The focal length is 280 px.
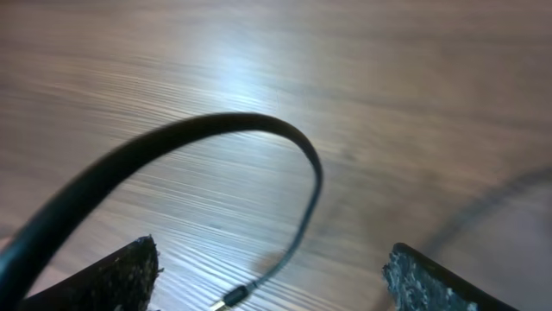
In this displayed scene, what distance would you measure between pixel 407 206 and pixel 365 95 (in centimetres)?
9.5

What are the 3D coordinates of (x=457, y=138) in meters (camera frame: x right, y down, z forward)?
(0.135, -0.013, 0.207)

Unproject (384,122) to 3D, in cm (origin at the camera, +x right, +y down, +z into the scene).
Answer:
(8.6, -2.7, 22.4)

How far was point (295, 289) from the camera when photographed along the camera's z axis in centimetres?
24.9

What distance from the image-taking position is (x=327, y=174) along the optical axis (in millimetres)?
239

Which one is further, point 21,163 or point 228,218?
point 21,163

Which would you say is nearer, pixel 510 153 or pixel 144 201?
pixel 510 153

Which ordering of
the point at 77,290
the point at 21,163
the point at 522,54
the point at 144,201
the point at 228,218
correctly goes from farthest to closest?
the point at 21,163, the point at 144,201, the point at 228,218, the point at 522,54, the point at 77,290

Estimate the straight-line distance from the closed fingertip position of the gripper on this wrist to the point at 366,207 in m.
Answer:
0.153

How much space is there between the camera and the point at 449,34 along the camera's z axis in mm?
208

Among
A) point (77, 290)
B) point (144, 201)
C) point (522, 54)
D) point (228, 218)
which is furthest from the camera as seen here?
point (144, 201)

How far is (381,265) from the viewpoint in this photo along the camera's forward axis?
226 millimetres

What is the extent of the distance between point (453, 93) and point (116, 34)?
0.344 meters

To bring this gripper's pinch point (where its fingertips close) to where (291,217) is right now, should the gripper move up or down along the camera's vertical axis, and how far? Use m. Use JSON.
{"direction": "down", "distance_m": 0.021}

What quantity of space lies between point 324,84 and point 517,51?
13.7 cm

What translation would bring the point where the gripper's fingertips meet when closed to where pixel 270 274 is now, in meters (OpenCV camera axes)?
(-0.005, 0.075, 0.162)

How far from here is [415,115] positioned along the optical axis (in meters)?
0.216

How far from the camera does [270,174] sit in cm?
25.6

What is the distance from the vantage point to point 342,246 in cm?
23.5

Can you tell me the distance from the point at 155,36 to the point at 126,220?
0.205 meters

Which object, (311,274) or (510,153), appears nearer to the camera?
(510,153)

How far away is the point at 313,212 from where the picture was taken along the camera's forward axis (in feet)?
0.797

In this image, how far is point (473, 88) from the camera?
0.667 feet

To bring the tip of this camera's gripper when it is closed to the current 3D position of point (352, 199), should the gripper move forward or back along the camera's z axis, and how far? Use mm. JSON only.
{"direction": "forward", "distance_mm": 137}

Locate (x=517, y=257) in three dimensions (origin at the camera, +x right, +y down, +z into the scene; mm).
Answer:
(170, 71, 196)

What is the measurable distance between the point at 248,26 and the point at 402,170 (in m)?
0.187

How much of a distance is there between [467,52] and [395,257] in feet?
0.614
